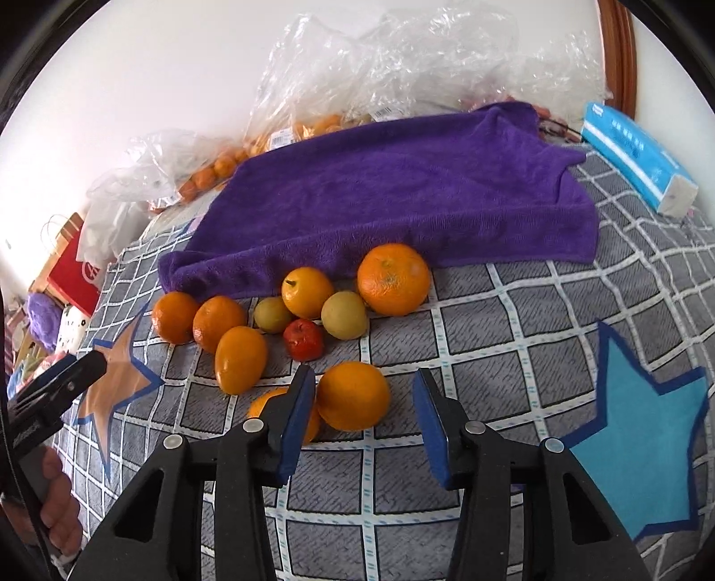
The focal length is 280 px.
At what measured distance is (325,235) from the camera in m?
0.162

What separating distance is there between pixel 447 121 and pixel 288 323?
28.3 cm

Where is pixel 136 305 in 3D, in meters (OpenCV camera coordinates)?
(-0.275, 0.000, 0.252)

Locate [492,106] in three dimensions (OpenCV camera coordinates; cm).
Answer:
(16.1, -24.5, 24.7)

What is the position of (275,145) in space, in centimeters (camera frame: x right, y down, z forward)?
(-13.3, -24.3, 35.6)

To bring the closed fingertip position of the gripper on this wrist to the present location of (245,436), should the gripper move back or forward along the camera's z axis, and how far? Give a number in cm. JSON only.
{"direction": "back", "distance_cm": 6.1}

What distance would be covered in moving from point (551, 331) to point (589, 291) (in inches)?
1.85

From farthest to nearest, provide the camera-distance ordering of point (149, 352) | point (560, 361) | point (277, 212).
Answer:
point (277, 212)
point (149, 352)
point (560, 361)

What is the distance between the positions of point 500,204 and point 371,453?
19.1 centimetres

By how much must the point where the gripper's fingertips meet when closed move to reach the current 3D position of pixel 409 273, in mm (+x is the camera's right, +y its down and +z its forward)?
(24, -53, 15)

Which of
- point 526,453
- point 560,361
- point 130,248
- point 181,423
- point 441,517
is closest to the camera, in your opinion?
point 526,453

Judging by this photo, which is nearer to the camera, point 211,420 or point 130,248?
point 211,420

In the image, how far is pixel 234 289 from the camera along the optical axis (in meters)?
0.193

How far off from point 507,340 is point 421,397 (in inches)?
2.73

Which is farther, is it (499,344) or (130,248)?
(130,248)

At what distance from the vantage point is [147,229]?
39.5 centimetres

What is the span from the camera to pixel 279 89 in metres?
0.309

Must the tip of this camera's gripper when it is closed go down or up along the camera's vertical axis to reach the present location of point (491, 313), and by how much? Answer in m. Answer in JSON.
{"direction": "up", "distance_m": 0.032}

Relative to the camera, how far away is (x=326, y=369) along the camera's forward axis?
152 millimetres

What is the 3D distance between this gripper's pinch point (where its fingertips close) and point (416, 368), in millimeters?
28

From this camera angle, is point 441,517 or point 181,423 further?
point 181,423

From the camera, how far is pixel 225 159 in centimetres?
38.0

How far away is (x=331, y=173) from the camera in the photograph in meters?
0.280

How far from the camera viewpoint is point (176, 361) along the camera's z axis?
0.593ft

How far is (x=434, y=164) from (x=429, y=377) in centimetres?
22.3

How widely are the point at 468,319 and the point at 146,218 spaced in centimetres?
67.8

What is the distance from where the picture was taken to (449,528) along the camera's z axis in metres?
0.083
